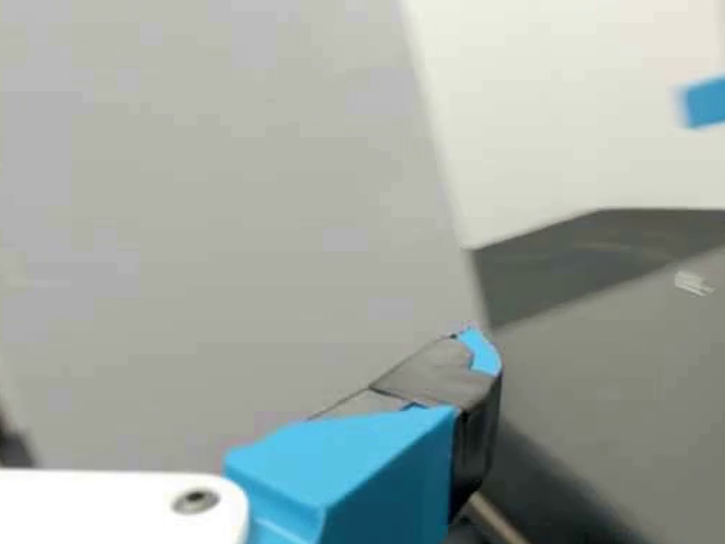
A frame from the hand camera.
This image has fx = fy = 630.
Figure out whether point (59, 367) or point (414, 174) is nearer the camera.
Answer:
point (59, 367)
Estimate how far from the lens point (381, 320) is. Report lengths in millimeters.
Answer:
366
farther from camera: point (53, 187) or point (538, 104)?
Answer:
point (538, 104)
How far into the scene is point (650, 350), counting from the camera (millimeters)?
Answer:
285
